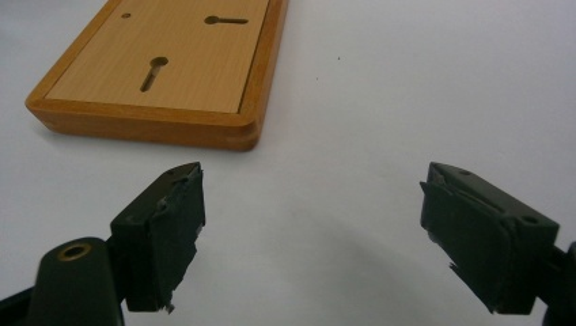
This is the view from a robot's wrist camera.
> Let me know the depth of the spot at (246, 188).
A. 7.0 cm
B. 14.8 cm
B.
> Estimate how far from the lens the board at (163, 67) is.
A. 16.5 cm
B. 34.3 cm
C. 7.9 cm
A.
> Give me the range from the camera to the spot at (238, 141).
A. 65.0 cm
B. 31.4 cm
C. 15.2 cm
C.
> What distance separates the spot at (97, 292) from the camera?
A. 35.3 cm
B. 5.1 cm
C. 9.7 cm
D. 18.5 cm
B.
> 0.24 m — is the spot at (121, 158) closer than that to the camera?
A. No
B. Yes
B.
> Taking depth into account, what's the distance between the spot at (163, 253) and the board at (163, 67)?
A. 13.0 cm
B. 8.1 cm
A.
